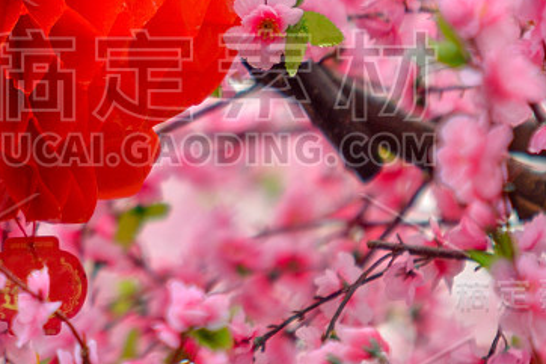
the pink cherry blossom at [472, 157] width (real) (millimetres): 36
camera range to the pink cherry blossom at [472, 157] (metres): 0.51
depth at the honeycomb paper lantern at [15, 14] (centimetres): 52
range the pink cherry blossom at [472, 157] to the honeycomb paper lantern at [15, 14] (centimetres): 20
